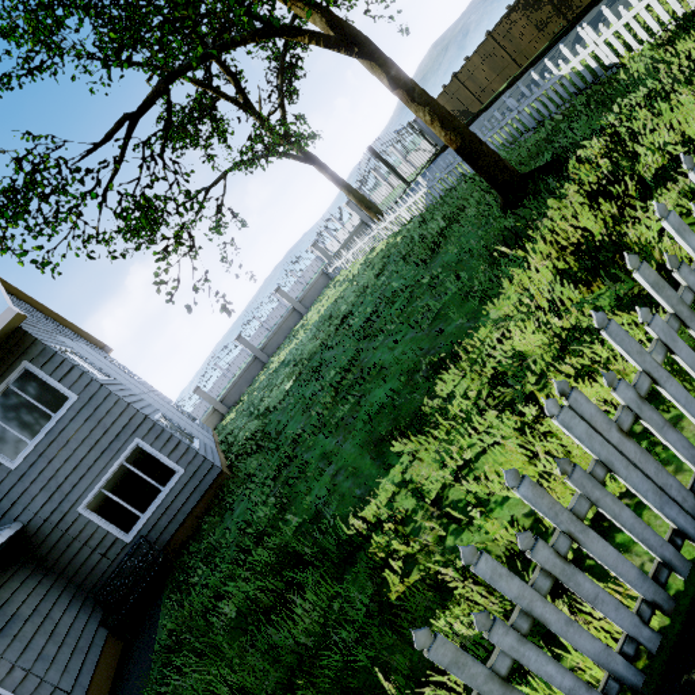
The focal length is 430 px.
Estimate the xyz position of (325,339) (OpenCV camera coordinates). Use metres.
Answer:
(-0.69, -0.25, 13.16)

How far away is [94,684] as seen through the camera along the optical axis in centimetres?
743

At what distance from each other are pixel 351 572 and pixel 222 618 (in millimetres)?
2349

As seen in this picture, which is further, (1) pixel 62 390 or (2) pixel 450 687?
(1) pixel 62 390

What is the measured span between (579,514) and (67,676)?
359 inches

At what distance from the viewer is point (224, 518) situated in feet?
30.1

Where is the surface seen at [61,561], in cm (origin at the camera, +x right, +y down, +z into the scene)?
(-642, 480, 948)

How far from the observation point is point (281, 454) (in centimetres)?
881

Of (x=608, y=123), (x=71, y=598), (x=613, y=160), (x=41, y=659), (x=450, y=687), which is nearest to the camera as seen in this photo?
(x=450, y=687)

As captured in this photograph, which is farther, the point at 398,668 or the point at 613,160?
the point at 613,160

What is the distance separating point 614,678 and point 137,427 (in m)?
10.3

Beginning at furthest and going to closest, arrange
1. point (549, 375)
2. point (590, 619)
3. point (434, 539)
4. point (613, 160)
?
point (613, 160), point (549, 375), point (434, 539), point (590, 619)

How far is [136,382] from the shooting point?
15.9 metres

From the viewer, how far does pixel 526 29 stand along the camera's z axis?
19624 mm

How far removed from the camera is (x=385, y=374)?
6774 mm

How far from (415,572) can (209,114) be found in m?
23.1

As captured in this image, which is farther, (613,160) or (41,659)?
(41,659)

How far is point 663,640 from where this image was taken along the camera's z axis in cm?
207

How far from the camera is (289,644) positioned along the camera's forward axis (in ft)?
12.8

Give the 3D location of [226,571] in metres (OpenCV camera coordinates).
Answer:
(-1.85, 3.40, 6.55)

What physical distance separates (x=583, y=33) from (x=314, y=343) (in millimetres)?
9827

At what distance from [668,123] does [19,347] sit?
1218 cm

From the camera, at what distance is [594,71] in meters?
9.21
